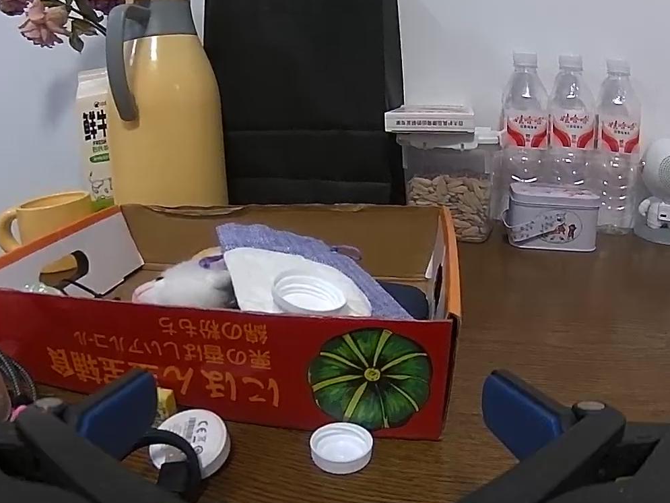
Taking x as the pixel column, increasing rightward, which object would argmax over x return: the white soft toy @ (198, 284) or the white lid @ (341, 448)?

The white lid

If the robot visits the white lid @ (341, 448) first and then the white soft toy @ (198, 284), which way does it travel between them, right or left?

Left

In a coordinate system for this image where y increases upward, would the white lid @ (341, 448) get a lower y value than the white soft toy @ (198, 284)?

Yes

